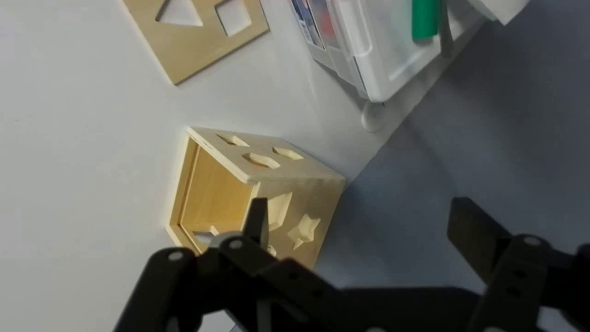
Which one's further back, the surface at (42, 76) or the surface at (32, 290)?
The surface at (32, 290).
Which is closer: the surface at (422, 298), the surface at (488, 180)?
The surface at (422, 298).
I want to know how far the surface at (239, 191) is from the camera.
18.7 inches.
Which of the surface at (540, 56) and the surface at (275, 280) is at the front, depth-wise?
The surface at (275, 280).
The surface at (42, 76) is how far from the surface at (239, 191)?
10.1 inches.
